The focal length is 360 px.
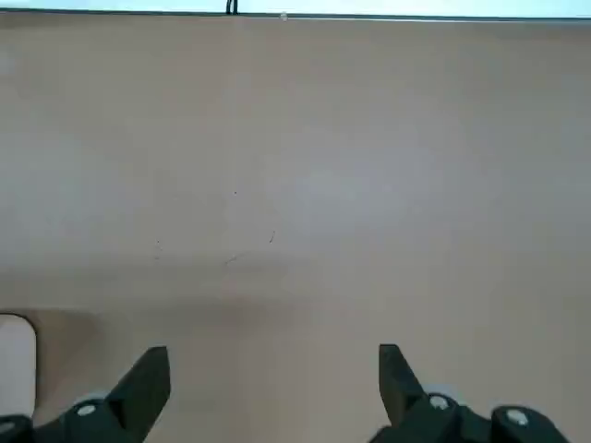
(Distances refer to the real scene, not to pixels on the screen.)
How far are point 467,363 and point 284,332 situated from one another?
286 millimetres

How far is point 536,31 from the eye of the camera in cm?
55.7

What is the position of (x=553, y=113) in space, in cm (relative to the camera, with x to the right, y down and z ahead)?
(40.0, -17.0, 55.2)

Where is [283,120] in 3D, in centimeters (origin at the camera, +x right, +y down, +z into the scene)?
(-2.1, -15.4, 53.7)

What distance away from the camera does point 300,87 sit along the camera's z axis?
53.9cm

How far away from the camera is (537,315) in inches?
21.70

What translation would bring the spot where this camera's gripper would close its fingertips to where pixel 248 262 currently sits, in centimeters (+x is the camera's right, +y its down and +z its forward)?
(-6.4, 0.5, 38.8)

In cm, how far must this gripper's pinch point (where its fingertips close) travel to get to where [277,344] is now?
41.6

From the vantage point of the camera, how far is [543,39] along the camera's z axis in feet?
1.83

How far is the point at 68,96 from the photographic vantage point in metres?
0.53

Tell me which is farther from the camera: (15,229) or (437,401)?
(15,229)

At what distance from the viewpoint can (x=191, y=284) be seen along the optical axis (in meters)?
0.54

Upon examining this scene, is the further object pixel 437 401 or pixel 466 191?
pixel 466 191

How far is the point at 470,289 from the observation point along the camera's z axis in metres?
0.55

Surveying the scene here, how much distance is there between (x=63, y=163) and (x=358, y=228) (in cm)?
45.8

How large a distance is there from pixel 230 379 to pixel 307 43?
0.53 m

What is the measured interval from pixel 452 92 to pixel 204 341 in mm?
543

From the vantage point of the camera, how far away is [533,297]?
551 mm

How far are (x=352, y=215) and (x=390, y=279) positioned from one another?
11.3cm

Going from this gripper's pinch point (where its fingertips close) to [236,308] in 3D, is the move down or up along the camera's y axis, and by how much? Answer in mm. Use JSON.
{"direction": "down", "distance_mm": 77}

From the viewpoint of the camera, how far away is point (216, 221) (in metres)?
0.54

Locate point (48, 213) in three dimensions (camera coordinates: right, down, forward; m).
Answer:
(-0.380, -0.014, 0.543)

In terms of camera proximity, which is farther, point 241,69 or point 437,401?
point 241,69

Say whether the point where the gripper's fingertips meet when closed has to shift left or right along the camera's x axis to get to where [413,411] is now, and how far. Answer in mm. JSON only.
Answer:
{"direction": "right", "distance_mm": 39}

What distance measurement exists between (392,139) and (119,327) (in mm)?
514
